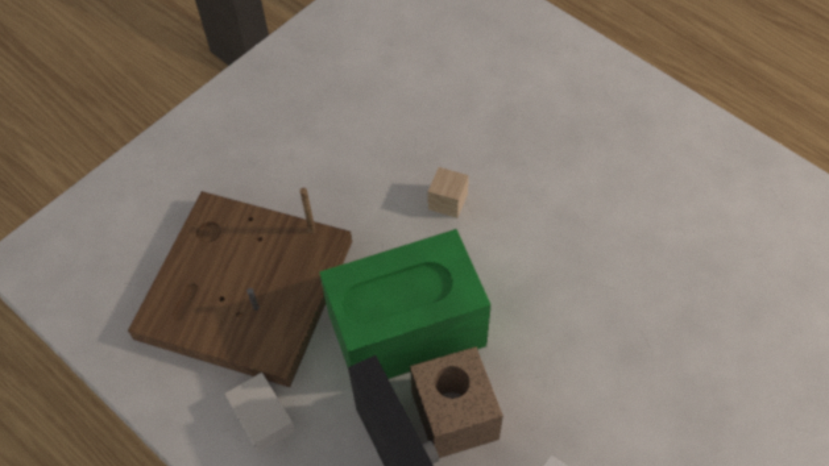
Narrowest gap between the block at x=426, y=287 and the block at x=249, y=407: 2.4 in
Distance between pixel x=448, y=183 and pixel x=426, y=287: 5.6 in
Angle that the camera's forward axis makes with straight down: 33°
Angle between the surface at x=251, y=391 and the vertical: 90°
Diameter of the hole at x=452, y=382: 1.1 in
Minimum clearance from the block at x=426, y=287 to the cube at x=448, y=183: 2.4 in
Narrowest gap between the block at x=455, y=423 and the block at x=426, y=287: 0.7 in
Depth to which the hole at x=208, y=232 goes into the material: 0.2 in
